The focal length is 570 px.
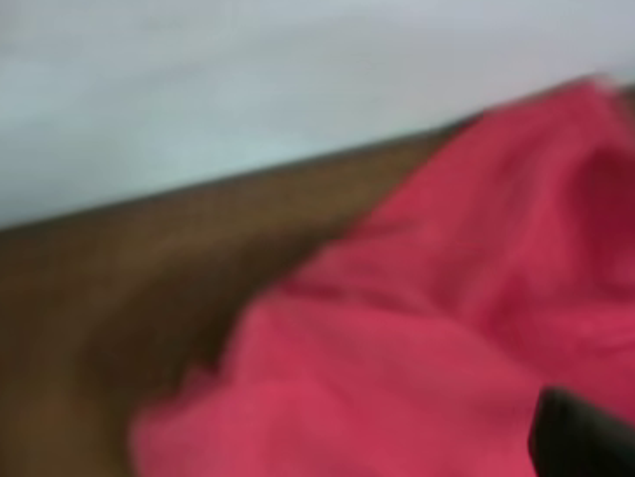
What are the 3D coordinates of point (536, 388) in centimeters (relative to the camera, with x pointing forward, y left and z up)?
(21.7, -7.9, -5.5)

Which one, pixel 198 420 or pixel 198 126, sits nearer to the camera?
pixel 198 420

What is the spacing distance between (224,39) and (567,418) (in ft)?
0.493

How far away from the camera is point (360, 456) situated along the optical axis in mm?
210

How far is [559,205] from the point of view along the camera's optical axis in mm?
253

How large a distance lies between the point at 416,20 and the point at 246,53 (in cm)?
6.2

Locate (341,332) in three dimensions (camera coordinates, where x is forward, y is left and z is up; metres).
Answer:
(0.216, -0.008, -0.035)

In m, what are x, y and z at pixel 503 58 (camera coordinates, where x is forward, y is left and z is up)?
(0.244, -0.077, 0.076)

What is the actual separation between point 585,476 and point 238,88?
0.170m

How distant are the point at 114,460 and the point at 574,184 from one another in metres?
0.228

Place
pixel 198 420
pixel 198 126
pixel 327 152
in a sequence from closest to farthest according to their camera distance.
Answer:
1. pixel 198 420
2. pixel 198 126
3. pixel 327 152

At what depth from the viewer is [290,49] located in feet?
0.656

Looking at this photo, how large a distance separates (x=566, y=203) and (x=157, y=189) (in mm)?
185

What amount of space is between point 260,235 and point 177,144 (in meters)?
0.059

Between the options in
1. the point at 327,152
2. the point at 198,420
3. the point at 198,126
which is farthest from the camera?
the point at 327,152

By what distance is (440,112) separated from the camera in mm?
274

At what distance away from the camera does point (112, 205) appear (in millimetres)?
268

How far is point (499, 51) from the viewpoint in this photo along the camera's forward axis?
238 mm

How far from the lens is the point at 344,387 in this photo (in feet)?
0.691

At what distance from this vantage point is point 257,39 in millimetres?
190

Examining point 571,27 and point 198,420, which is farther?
point 571,27

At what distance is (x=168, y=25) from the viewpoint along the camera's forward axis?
17.2 centimetres

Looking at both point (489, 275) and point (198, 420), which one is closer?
point (198, 420)
